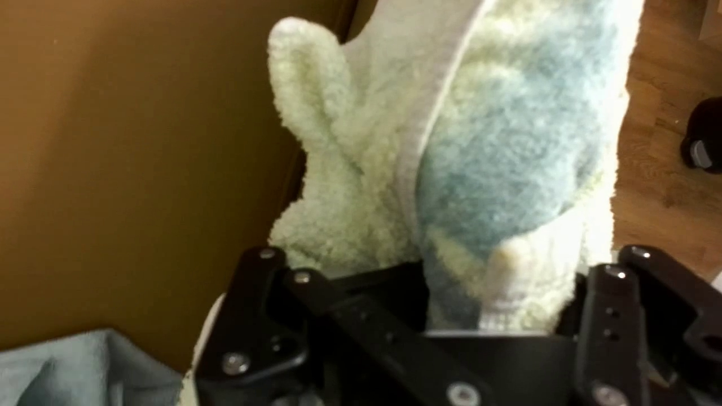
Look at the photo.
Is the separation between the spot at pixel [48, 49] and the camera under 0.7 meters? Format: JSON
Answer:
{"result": true}
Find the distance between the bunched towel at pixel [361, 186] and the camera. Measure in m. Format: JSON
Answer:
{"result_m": 0.137}
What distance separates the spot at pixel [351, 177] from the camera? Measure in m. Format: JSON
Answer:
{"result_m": 0.139}
